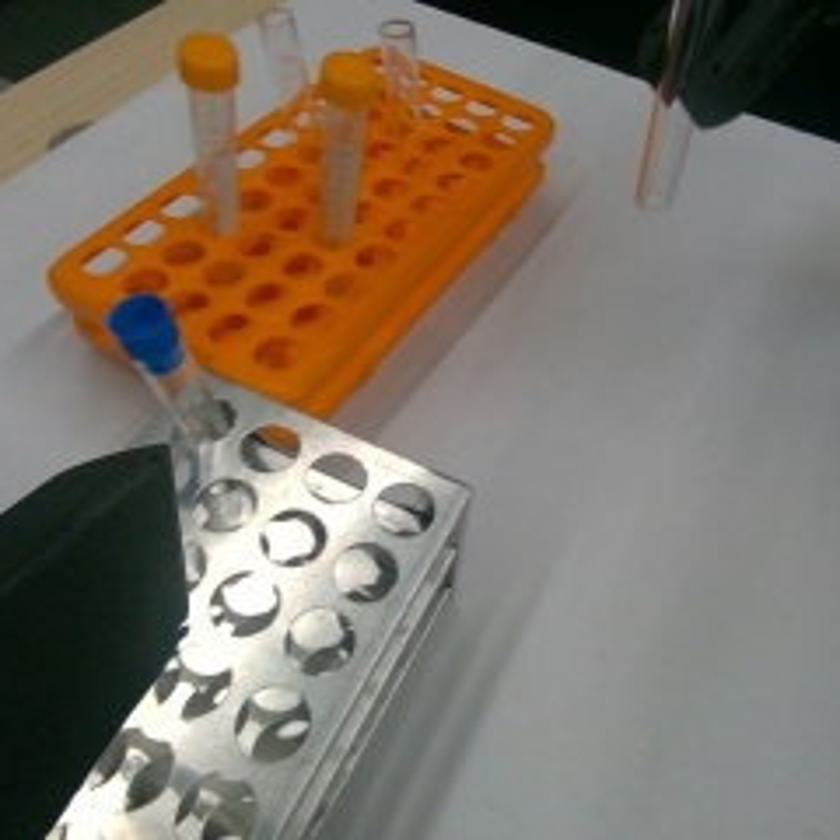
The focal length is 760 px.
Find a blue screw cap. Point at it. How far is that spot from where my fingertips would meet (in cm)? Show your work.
Where the fingertips would meet: pixel (544, 470), depth ≈ 11.4 cm
Blue screw cap: pixel (141, 323), depth ≈ 19.7 cm
Ahead = object depth − fingertip depth = 19.7 − 11.4 = 8.3 cm
Right of the fingertips ≈ -9.8 cm
Down from the fingertips ≈ -3.3 cm
Straight-line distance = √(ahead² + right² + down²) = √(8.3² + (-9.8)² + (-3.3)²) = 13.3 cm
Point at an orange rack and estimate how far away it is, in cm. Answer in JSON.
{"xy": [295, 309], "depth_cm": 30.7}
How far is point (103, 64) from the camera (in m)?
0.520
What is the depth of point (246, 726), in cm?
18.8
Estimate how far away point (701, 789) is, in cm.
26.0
